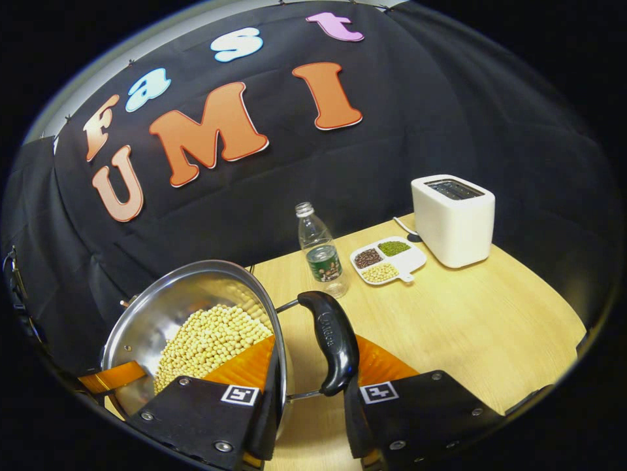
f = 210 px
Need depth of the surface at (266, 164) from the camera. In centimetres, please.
57.1 cm
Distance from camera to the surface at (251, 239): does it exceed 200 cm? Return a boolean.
false
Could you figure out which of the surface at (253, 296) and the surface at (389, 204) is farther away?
the surface at (389, 204)
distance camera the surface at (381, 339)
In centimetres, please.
27.7 cm
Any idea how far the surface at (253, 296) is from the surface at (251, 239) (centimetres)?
50.9 cm
